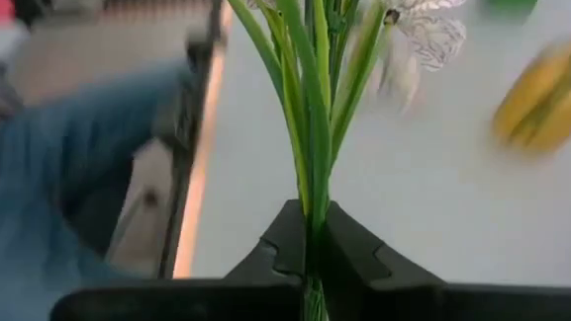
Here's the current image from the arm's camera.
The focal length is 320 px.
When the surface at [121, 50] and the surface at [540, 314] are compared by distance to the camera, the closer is the surface at [540, 314].
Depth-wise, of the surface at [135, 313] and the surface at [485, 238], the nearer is the surface at [135, 313].
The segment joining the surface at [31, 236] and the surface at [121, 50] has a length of 1505 mm.
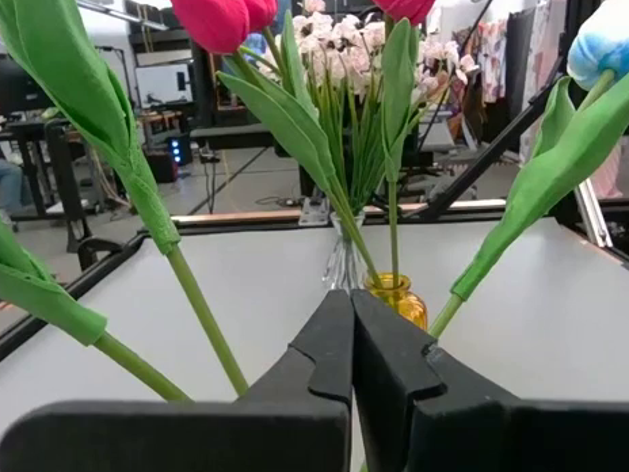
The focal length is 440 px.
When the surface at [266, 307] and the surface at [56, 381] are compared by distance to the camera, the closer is the surface at [56, 381].
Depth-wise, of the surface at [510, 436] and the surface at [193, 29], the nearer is the surface at [510, 436].
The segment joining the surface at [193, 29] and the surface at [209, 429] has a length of 231 mm.
